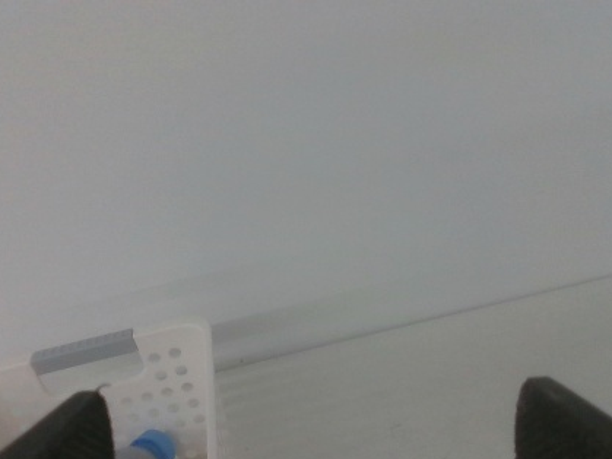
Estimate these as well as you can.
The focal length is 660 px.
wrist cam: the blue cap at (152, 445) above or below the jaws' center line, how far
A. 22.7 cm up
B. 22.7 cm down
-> B.
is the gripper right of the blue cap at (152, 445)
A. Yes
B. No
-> A.
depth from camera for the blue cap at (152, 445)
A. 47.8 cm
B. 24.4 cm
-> A.
